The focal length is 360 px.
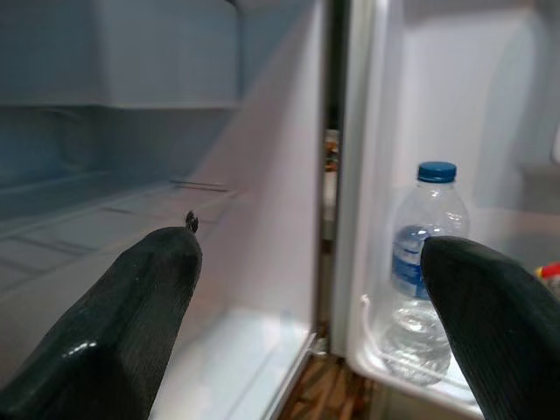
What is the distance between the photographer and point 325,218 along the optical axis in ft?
1.379

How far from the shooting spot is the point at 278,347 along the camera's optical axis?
448 millimetres

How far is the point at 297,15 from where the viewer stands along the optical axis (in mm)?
367

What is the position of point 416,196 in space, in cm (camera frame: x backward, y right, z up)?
(-33.2, 12.5, 1.4)

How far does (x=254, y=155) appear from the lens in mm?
431

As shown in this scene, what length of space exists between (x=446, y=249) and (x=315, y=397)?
1.233 feet

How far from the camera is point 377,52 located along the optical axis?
29.8cm

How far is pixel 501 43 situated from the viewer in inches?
12.10

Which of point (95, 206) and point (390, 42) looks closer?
point (390, 42)

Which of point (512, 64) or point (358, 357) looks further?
point (358, 357)

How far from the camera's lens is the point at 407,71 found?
1.145 ft

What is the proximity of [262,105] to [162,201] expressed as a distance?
0.165 metres

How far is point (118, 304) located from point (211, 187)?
1.350ft

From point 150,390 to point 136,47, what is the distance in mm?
271

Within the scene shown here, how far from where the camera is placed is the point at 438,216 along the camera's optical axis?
0.325m

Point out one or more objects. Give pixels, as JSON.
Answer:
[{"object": "open fridge", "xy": [132, 131]}]

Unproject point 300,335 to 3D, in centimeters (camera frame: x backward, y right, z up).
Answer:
(-46.4, 2.4, -16.1)

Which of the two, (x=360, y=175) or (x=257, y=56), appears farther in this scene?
(x=257, y=56)
